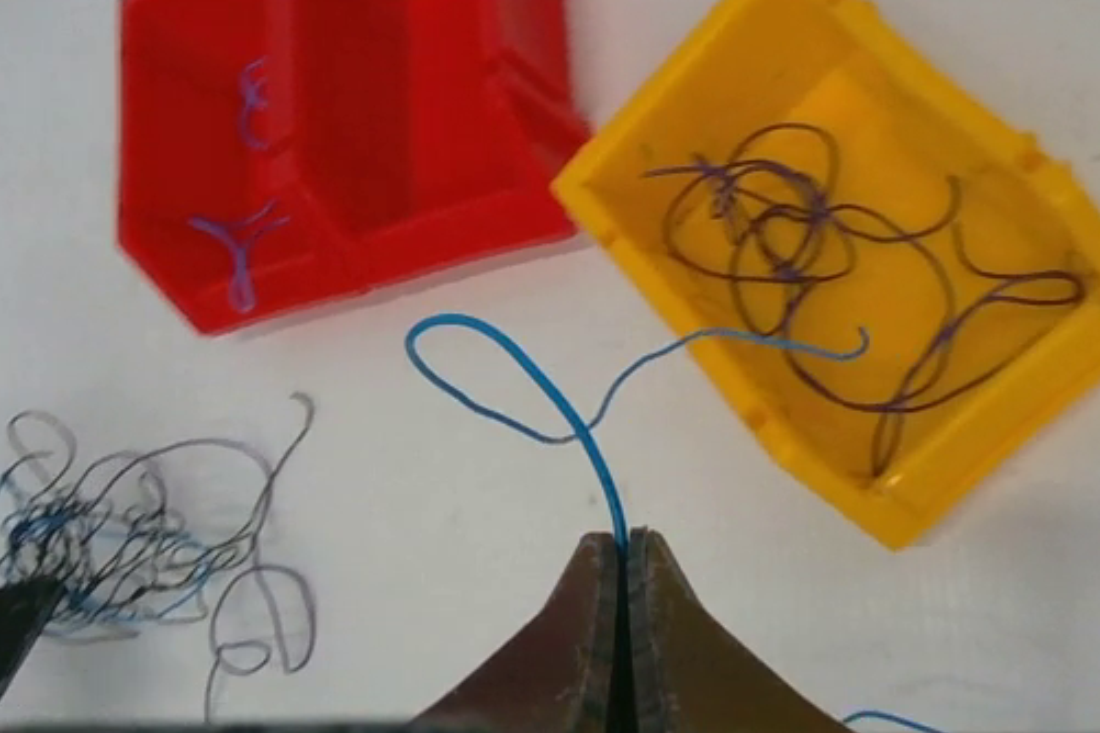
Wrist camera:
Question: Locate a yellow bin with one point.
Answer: x=1019, y=435

